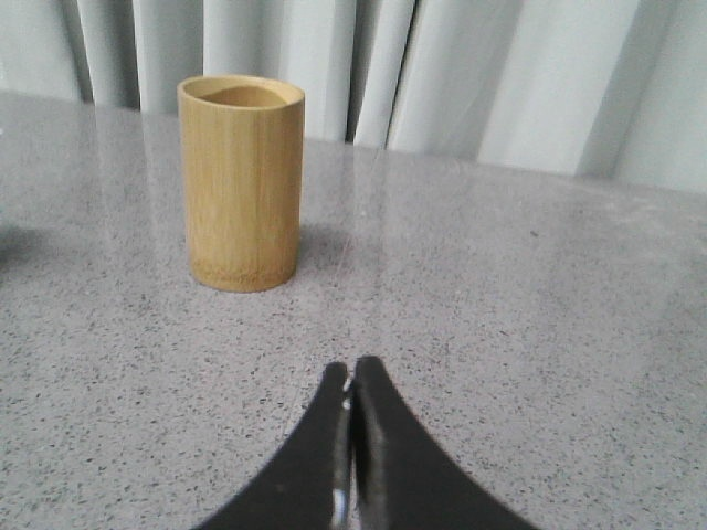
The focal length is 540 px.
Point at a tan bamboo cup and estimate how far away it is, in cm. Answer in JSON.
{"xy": [241, 182], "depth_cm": 33.6}
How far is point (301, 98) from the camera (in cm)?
34.6
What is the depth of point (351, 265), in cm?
42.7
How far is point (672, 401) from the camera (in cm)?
32.5
